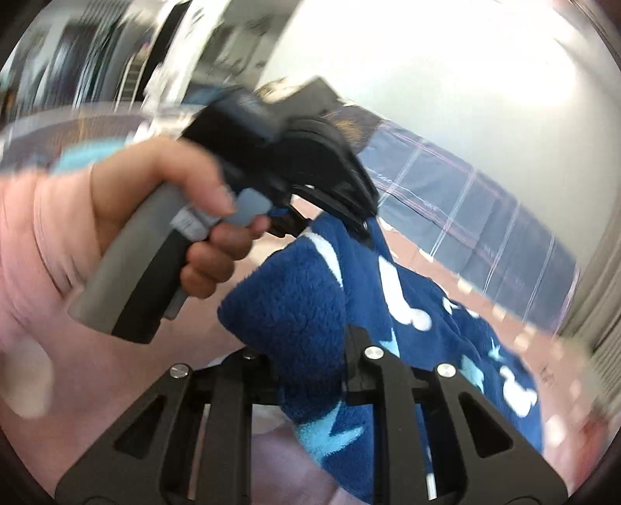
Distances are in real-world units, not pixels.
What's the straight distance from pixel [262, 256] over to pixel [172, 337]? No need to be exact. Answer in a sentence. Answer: The actual distance between pixel [262, 256] and pixel [172, 337] is close to 149 millimetres.
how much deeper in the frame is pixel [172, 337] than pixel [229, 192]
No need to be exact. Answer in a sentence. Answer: Taking pixel [229, 192] as the reference, pixel [172, 337] is farther away by 51 millimetres.
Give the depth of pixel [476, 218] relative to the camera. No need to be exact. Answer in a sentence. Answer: Pixel [476, 218] appears at a camera distance of 902 millimetres.
